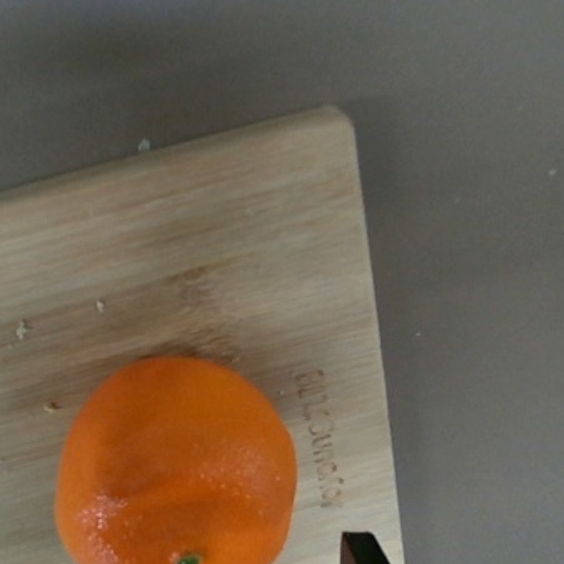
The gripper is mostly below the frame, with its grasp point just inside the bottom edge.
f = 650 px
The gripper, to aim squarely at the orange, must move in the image up.
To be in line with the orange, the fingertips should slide 6 mm right.
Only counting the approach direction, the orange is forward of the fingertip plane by 10 mm.
